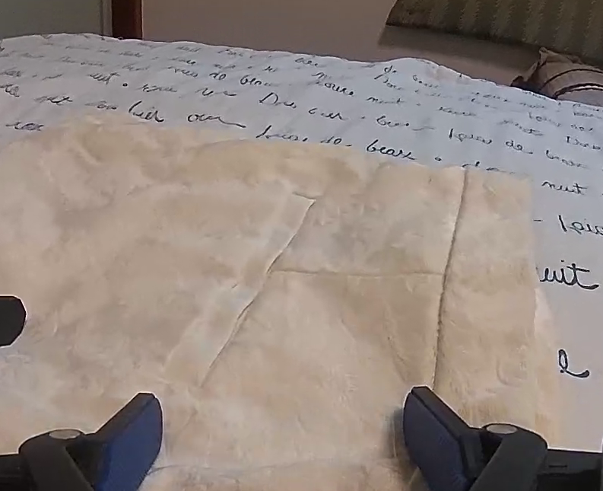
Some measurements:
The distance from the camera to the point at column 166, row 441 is 14.7 cm.
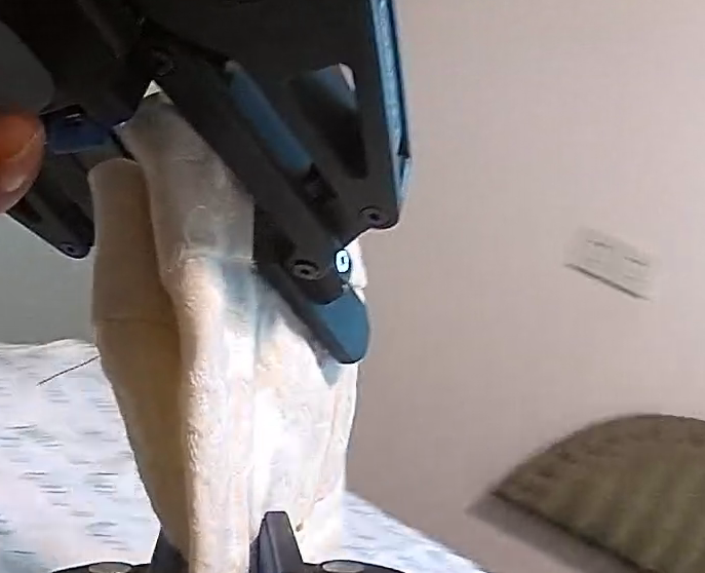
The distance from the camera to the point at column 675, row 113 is 171.9 cm.
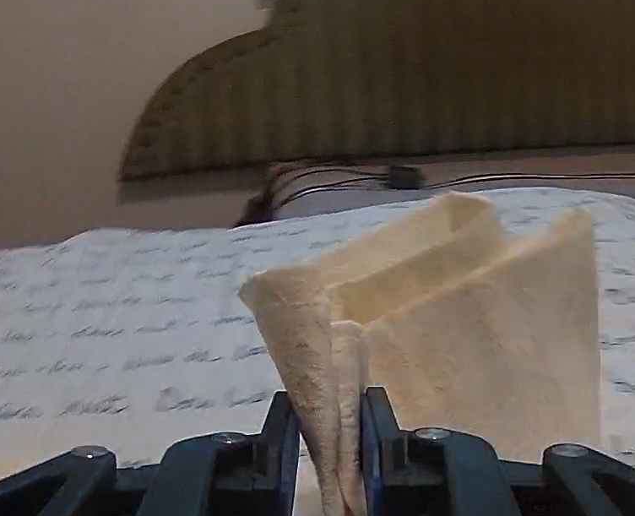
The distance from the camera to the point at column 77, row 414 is 39.2 cm.
